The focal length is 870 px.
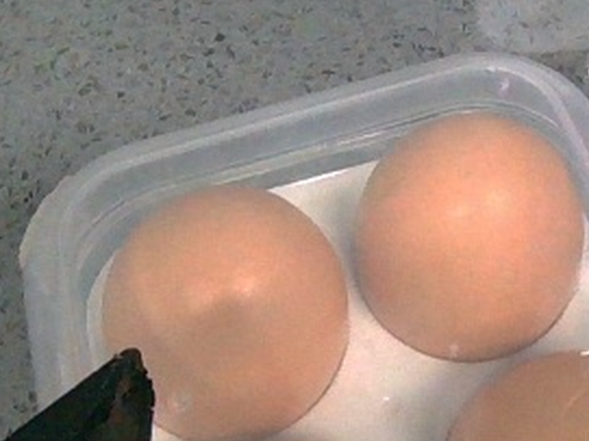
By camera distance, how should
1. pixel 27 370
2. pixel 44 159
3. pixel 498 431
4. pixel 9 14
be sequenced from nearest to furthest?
1. pixel 498 431
2. pixel 27 370
3. pixel 44 159
4. pixel 9 14

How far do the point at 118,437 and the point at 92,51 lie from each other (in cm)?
15.8

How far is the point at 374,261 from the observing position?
145 mm

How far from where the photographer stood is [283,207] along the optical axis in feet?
0.455

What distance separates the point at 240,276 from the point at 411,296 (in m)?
0.029

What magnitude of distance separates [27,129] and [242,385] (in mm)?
118

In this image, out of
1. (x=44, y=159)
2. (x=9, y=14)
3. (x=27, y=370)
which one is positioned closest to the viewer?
(x=27, y=370)

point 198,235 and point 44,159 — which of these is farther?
point 44,159

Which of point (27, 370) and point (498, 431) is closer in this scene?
point (498, 431)

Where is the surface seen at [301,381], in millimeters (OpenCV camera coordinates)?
(1, 24, 134)

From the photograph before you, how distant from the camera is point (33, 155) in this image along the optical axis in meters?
0.218

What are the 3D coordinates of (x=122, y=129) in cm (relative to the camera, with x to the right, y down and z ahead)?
(-4.1, -2.2, 22.0)

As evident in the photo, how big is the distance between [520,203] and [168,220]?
55 millimetres

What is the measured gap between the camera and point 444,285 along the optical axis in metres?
0.138

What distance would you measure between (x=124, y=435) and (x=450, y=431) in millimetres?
64

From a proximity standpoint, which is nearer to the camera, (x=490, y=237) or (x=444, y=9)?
(x=490, y=237)

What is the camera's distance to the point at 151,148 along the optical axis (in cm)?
14.2

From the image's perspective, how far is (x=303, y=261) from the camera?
13.5 cm

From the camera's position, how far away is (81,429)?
0.285 feet

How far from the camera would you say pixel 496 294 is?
0.137 m

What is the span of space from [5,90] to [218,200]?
0.372 ft

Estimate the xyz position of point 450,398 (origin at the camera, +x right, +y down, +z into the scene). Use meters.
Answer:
(0.027, 0.030, 0.147)

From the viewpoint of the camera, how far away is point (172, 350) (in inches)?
5.09
